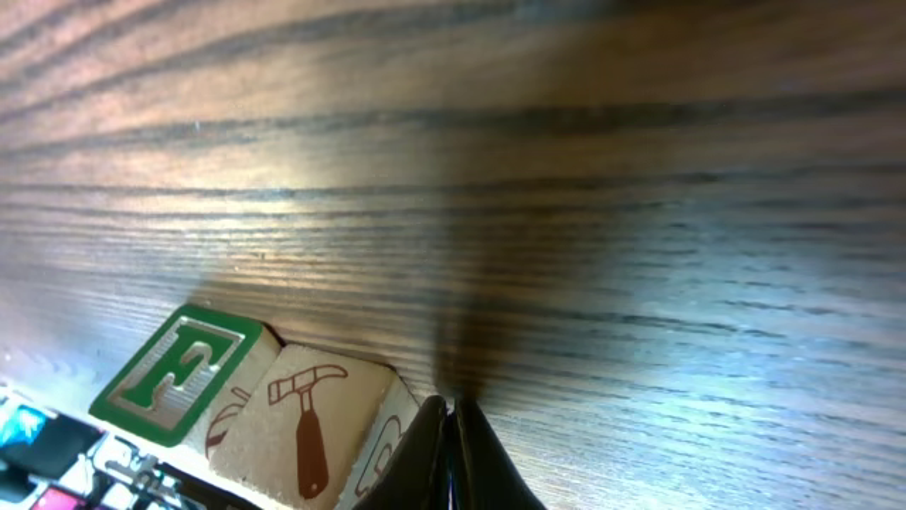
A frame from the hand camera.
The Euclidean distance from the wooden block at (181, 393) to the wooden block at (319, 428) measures 3.2 cm.
